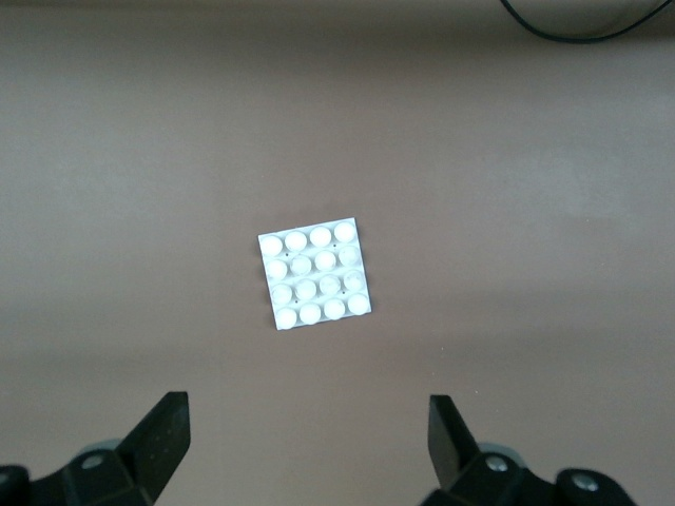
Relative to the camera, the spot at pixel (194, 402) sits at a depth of 21.5 in.
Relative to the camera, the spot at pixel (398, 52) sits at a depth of 20.7 in.
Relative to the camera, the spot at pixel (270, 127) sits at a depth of 20.6 in.
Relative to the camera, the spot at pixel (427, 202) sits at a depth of 21.3 in.
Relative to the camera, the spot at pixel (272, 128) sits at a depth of 20.6 in.
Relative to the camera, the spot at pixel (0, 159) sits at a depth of 20.1 in.
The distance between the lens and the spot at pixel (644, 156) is 21.7 in.
